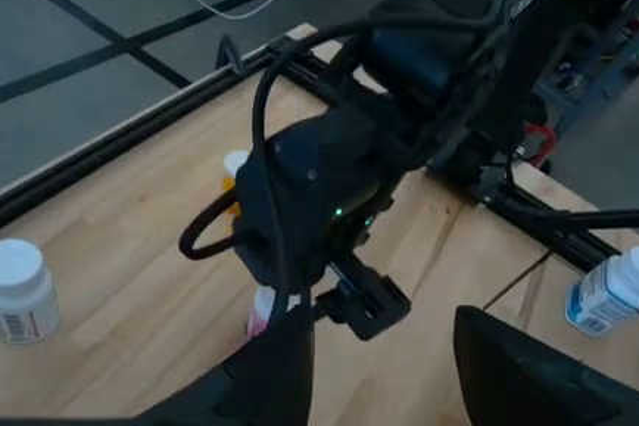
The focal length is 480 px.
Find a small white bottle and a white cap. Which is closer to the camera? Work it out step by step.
Small white bottle: at (608, 295), depth ~ 41.6 cm
White cap: at (9, 260), depth ~ 36.4 cm
Compare the depths: 36.4 < 41.6
Answer: white cap
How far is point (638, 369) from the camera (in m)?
0.45
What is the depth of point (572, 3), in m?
0.44
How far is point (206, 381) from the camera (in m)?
0.07
